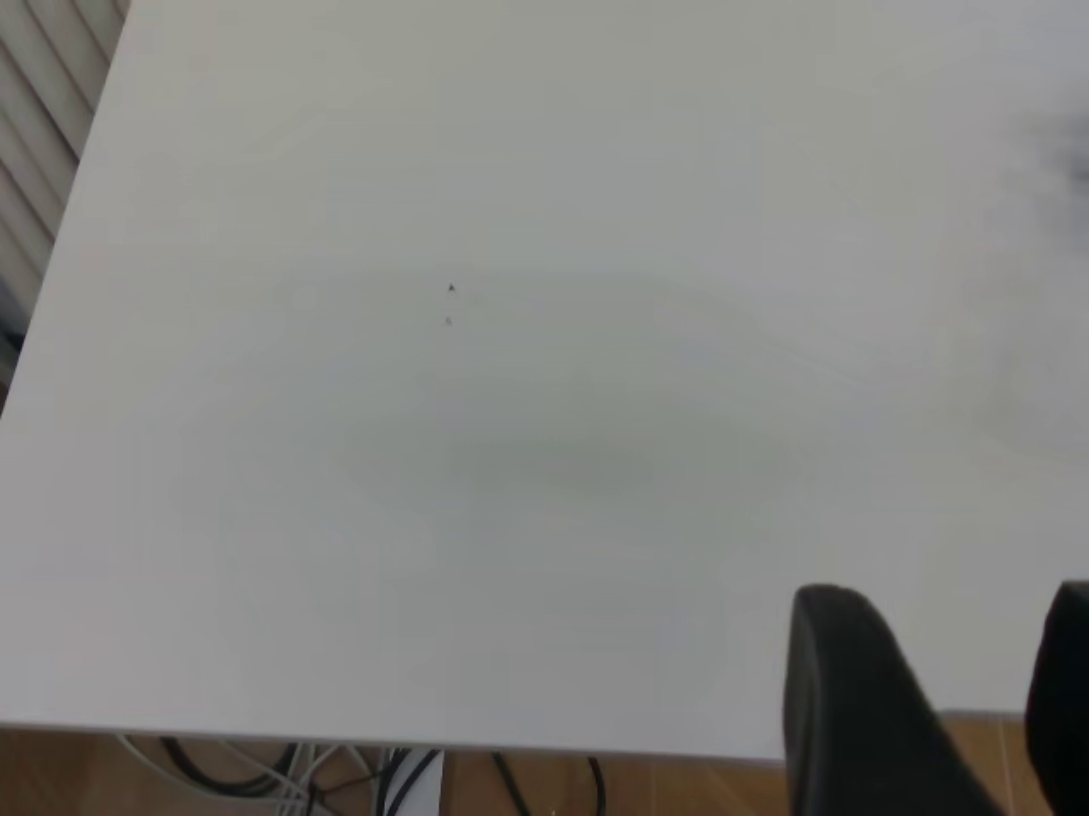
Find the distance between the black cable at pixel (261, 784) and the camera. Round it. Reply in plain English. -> Its depth is about 147cm.
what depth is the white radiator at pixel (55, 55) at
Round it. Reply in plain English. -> Its depth is about 72cm.
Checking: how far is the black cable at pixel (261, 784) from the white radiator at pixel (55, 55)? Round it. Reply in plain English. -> roughly 107cm
